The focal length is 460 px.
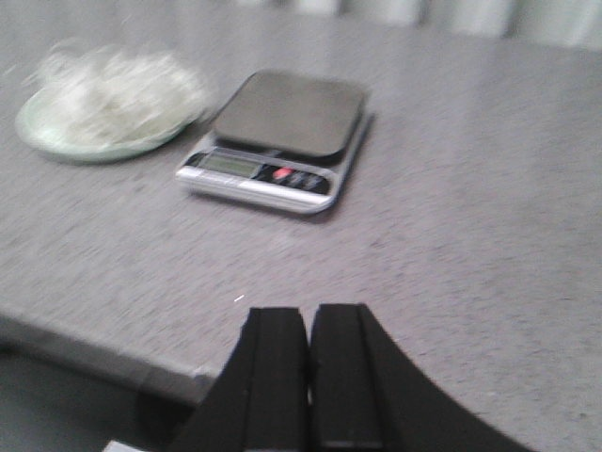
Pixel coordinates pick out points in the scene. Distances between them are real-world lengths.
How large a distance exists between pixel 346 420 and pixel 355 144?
40.0 centimetres

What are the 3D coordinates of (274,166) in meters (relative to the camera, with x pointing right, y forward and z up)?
(-0.022, 0.425, 0.045)

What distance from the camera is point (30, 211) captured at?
0.411 metres

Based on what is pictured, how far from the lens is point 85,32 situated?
0.703 metres

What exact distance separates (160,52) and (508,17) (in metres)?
0.516

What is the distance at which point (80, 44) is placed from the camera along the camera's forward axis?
670mm

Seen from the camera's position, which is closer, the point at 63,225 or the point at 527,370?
the point at 527,370

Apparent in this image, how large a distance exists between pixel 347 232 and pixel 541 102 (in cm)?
34.2

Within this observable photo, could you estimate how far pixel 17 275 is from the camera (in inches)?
14.07

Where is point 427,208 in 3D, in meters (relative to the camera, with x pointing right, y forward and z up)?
(0.117, 0.420, 0.006)

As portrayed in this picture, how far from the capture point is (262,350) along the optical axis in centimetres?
9.3

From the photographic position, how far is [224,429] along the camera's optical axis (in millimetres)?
70

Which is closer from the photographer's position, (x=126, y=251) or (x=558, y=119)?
(x=126, y=251)

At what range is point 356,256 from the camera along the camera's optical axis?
0.375 metres

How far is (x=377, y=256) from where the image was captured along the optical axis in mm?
375

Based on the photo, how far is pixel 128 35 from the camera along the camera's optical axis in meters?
0.697

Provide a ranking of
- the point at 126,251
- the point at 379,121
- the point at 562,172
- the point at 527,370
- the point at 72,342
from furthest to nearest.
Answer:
the point at 379,121 → the point at 562,172 → the point at 126,251 → the point at 72,342 → the point at 527,370

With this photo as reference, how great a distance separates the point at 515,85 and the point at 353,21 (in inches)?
11.28

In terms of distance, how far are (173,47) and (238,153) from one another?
31.8cm

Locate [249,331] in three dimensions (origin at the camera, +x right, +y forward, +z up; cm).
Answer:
(-1.0, 10.0, -2.5)

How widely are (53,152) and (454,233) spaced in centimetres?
38.5

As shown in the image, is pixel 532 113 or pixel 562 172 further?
pixel 532 113

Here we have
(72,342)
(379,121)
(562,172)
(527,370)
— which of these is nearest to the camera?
(527,370)
